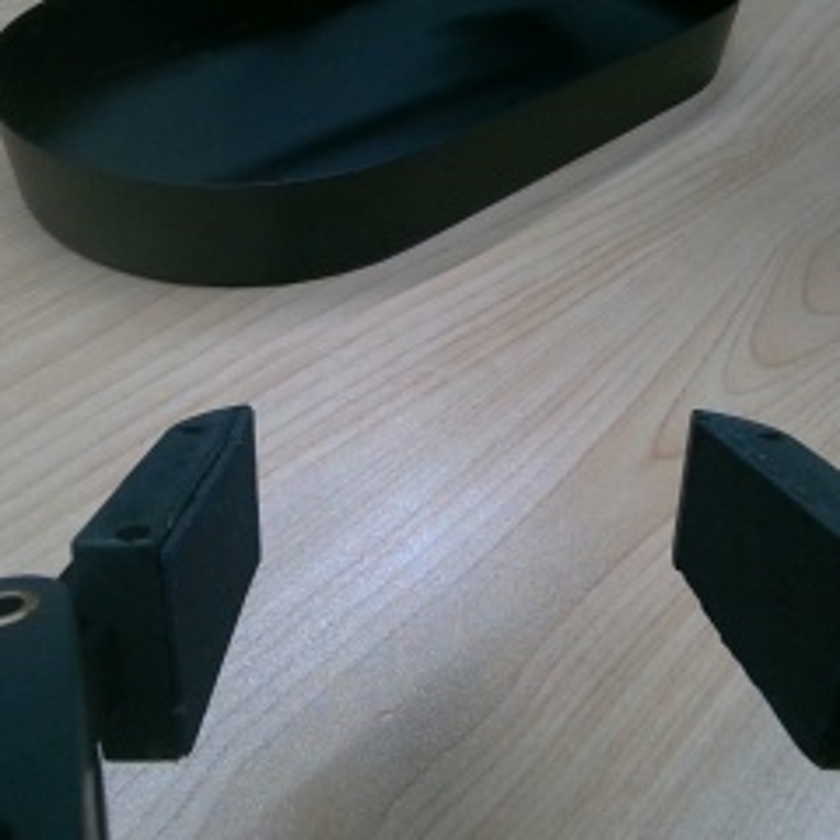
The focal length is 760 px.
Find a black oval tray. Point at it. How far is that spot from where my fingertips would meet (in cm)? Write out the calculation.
Where the fingertips would meet: at (464, 464), depth ≈ 11.2 cm
Black oval tray: at (253, 141), depth ≈ 25.0 cm
Forward = object depth − fingertip depth = 25.0 − 11.2 = 13.8 cm
Right of the fingertips ≈ -5.6 cm
Down from the fingertips ≈ -9.8 cm
Distance = √(forward² + right² + down²) = √(13.8² + (-5.6)² + (-9.8)²) = 17.8 cm
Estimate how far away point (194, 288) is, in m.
0.20
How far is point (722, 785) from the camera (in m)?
0.12
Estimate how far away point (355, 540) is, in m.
0.15
